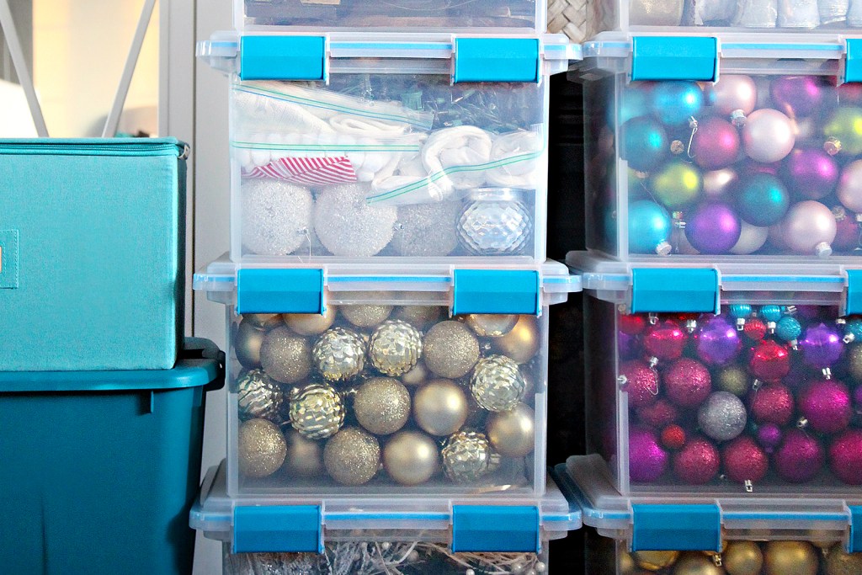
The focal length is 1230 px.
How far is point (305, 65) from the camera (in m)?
1.278
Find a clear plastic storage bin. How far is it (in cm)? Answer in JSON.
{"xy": [387, 384], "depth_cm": 130.7}
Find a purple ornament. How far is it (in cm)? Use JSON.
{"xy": [713, 228], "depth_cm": 131.9}
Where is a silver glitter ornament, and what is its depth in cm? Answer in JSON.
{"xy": [275, 216], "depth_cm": 129.5}
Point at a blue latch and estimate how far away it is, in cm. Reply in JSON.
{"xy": [278, 529], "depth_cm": 129.4}
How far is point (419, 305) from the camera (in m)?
1.320
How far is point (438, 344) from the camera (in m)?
1.305
